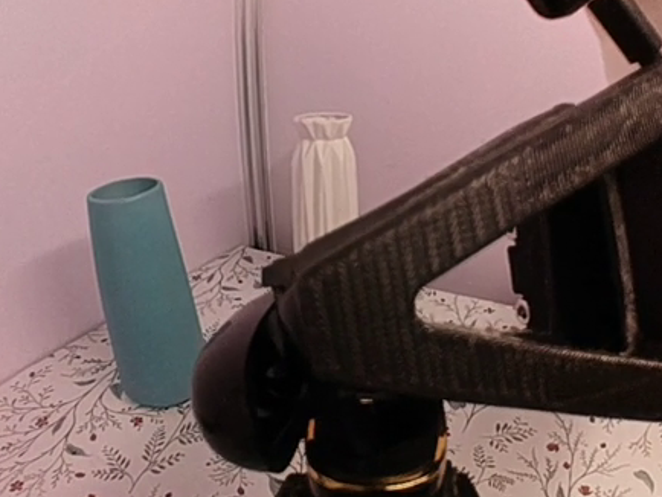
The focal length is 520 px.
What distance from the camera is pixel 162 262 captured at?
45.0 centimetres

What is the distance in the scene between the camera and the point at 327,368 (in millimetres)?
67

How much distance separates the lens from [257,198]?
0.86 metres

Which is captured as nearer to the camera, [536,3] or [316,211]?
[536,3]

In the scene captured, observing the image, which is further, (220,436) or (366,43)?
(366,43)

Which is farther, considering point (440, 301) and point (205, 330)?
point (440, 301)

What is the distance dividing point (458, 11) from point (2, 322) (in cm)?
66.6

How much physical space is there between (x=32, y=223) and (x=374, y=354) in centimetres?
58.3

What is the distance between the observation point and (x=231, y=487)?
0.40 m

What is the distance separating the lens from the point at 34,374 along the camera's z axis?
0.53 meters

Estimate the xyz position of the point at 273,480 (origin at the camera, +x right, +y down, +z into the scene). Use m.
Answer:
(-0.050, 0.193, 0.404)

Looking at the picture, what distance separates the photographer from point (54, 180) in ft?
1.80

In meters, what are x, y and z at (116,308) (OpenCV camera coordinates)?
(-0.198, 0.056, 0.452)

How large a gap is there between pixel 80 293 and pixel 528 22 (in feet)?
2.12

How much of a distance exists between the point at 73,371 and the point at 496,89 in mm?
614

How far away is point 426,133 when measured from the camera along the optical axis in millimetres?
684

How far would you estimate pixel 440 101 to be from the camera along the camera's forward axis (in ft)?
2.16

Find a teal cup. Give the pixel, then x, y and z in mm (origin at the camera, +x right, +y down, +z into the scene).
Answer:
(144, 293), at (-167, 40, 445)

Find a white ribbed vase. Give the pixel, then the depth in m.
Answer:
(322, 179), 0.595 m

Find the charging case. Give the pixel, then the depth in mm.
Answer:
[377,484], 69 mm
